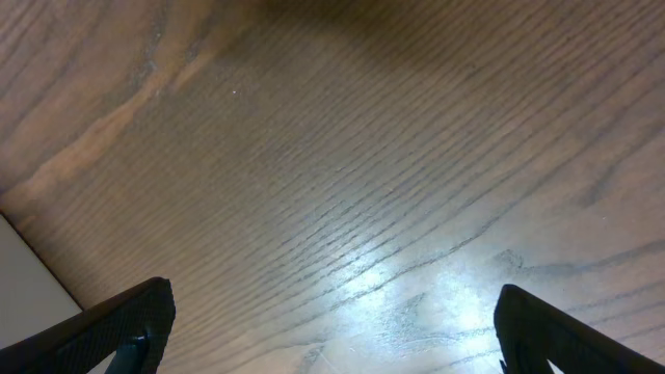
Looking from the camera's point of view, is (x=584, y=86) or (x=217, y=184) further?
(x=217, y=184)

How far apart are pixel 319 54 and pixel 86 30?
13.1 cm

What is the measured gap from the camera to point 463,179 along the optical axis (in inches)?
7.10

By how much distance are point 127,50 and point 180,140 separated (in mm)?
56

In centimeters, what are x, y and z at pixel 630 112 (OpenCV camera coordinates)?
(14.5, -3.5, 16.1)

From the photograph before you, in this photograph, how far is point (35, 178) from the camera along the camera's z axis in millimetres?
216

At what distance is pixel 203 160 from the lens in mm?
197

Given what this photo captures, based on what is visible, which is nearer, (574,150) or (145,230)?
(574,150)

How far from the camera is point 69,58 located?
0.190 m

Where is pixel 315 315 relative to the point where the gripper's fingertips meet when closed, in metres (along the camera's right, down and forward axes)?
(-0.009, 0.049, 0.122)

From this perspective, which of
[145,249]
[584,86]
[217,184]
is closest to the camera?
[584,86]

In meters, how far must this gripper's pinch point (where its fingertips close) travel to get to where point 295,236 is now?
0.110

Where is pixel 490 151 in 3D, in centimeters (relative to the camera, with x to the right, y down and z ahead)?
(8.4, -1.8, 17.4)

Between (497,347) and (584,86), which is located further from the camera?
(497,347)

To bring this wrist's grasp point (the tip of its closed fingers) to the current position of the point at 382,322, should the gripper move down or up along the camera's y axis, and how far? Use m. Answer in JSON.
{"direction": "down", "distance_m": 0.052}

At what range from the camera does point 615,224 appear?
0.579ft

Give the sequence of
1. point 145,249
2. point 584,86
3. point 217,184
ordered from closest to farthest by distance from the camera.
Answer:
point 584,86 < point 217,184 < point 145,249

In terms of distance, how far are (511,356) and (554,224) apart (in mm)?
123

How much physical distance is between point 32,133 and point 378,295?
0.775 feet

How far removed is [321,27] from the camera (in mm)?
168

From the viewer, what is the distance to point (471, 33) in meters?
0.161

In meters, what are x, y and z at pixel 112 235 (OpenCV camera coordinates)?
(-0.143, 0.033, 0.221)

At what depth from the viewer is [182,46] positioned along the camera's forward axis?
18.0 centimetres

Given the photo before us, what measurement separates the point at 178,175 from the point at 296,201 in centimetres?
7.4

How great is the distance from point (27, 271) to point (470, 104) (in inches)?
11.60

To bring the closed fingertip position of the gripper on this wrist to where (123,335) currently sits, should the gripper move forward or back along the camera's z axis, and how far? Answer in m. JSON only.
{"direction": "back", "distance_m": 0.020}

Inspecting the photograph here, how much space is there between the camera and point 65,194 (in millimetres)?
216
